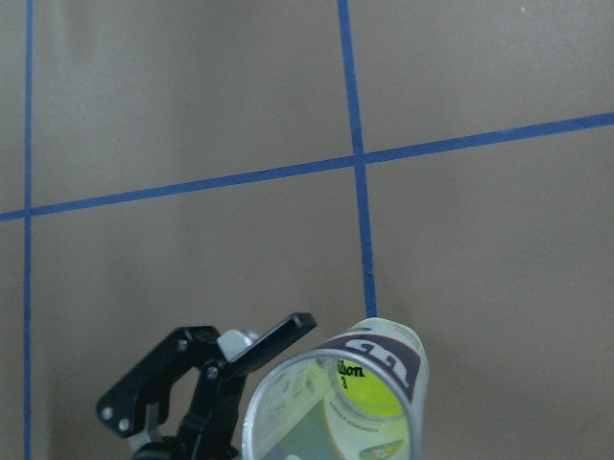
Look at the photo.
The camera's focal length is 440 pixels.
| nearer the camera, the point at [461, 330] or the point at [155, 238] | point at [461, 330] |
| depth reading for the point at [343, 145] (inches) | 16 |
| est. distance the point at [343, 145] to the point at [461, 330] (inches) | 8 |
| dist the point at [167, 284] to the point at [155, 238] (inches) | 2 |
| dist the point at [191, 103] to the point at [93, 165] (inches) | 5 |
